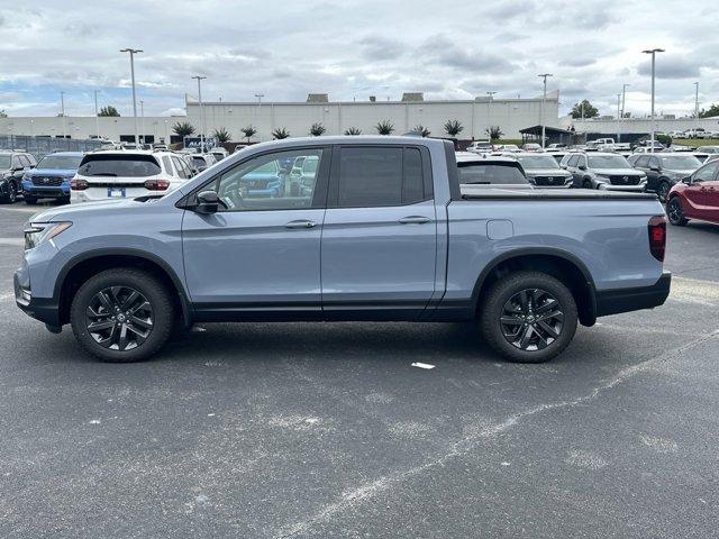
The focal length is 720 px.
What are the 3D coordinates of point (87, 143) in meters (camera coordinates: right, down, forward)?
(-21.82, -10.12, 57.34)

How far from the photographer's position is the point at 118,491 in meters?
3.78

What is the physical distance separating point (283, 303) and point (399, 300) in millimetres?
943

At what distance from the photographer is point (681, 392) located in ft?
17.6

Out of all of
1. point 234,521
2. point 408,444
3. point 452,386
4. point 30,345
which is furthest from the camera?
point 30,345

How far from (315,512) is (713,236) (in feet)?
45.5

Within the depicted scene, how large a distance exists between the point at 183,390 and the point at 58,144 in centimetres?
4959

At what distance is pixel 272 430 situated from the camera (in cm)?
459

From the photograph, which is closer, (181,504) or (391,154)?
(181,504)

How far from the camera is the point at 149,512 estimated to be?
3561mm

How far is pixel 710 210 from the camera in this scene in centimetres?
1495

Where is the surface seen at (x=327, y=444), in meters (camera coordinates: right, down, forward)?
(-0.20, 1.07, 4.38)

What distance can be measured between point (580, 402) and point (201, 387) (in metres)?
2.80

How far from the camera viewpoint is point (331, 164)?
19.4 ft

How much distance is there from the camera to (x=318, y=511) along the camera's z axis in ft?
11.7

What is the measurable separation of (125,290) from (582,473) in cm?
383

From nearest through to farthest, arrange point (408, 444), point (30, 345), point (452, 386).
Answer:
point (408, 444)
point (452, 386)
point (30, 345)

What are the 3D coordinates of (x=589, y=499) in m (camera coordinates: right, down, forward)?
(1.20, 1.20, 3.73)

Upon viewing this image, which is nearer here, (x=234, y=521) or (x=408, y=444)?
(x=234, y=521)

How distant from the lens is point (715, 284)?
9.70 m

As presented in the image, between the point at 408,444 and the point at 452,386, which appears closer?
the point at 408,444

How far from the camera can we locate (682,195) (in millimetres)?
16125

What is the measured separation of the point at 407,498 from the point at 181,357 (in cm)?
311
